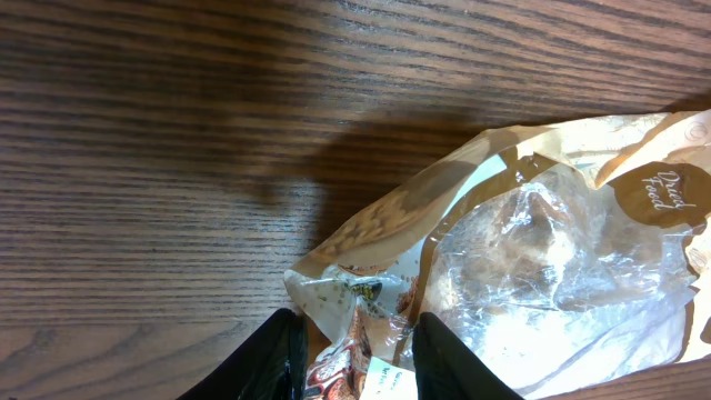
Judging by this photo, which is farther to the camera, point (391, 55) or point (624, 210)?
point (624, 210)

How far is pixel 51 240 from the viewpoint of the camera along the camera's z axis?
10.6 cm

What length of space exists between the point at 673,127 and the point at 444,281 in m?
0.094

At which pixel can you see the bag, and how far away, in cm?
(533, 245), 11.0 cm

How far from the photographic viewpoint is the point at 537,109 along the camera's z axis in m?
0.111

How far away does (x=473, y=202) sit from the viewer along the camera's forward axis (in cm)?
10.0

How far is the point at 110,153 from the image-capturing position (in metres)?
0.096

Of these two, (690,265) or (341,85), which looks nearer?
(341,85)

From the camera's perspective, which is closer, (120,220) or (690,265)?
(120,220)

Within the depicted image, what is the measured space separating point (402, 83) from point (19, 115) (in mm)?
97

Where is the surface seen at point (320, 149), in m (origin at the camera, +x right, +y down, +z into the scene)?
(-0.011, -0.015, 0.106)

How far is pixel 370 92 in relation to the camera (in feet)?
0.328

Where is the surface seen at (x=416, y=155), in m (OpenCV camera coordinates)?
(0.018, -0.014, 0.112)

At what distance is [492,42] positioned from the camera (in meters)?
0.099

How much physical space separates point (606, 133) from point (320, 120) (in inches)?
3.59

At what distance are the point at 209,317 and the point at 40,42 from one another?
0.094 meters

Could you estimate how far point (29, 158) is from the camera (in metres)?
0.093

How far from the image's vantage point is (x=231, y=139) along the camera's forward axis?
10.0 cm
